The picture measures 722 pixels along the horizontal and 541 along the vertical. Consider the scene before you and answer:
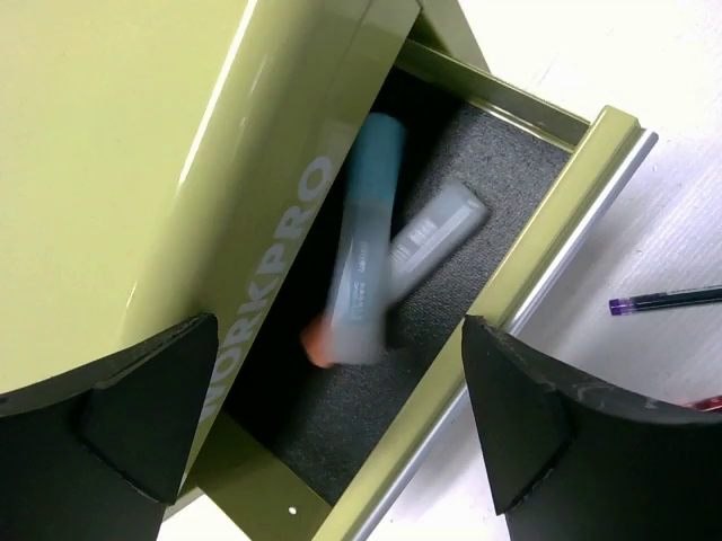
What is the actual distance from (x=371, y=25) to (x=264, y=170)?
5.5cm

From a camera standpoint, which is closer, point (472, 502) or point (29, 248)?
point (29, 248)

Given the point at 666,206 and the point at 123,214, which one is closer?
the point at 123,214

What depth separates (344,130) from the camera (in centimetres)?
15.4

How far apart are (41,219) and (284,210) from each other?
0.084 m

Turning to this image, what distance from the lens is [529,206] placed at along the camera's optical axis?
197 mm

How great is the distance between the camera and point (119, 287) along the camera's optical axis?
0.138m

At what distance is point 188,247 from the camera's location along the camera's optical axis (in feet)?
0.435

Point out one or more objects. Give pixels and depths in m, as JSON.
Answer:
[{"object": "light blue highlighter", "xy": [362, 224], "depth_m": 0.212}]

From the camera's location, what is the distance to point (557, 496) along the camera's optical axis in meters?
0.079

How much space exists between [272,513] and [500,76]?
11.35 inches

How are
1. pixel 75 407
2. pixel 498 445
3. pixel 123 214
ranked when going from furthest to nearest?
pixel 123 214 → pixel 498 445 → pixel 75 407

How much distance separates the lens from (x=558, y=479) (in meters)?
0.078

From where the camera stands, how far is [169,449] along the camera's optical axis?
11.3cm

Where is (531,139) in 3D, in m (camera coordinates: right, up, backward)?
(0.079, 0.060, -0.194)

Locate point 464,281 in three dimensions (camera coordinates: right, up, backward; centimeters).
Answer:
(5.4, -0.3, -21.2)

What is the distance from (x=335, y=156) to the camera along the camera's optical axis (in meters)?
0.158

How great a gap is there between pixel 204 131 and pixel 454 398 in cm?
12.3
